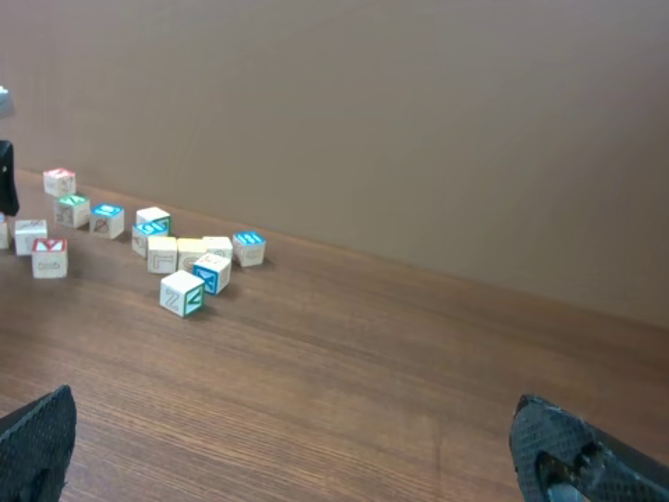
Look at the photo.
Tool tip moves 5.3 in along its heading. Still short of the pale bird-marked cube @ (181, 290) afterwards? yes
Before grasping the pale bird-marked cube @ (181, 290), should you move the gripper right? no
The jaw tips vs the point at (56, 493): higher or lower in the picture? higher
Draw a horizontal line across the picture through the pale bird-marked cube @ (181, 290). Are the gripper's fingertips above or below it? below
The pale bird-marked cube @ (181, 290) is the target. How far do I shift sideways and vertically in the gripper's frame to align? left by 4.2 in / down by 5.4 in
